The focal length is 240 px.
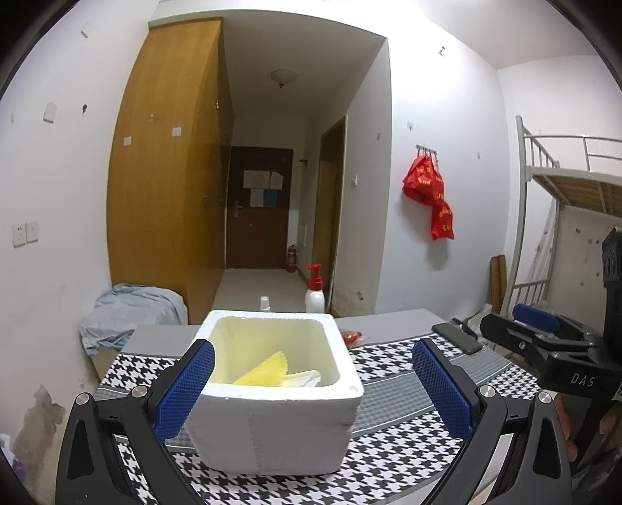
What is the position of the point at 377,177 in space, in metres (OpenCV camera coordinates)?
(0.455, -0.657, 1.564)

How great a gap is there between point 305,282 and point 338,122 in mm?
2171

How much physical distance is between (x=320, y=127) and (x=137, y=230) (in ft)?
8.446

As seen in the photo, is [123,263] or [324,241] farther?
[324,241]

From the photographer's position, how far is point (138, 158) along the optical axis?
1060 mm

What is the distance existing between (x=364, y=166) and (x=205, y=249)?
5.081 feet

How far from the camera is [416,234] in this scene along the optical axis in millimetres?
1558

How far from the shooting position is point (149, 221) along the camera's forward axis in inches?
46.84

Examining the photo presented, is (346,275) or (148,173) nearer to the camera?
(148,173)

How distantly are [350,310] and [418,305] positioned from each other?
58.2 centimetres

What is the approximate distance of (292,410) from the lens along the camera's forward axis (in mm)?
180

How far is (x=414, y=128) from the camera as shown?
4.445ft

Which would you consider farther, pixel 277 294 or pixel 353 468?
pixel 277 294

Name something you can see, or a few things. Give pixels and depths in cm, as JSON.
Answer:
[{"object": "houndstooth cloth", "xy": [393, 439], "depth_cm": 28.1}, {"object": "white foam box", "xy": [278, 392], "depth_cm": 18.3}]

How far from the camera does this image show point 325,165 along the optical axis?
2736 mm

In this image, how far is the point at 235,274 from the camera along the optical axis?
3.606 metres

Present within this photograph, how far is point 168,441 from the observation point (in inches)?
9.14

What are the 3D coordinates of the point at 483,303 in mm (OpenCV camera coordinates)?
(1752, 335, 1995)
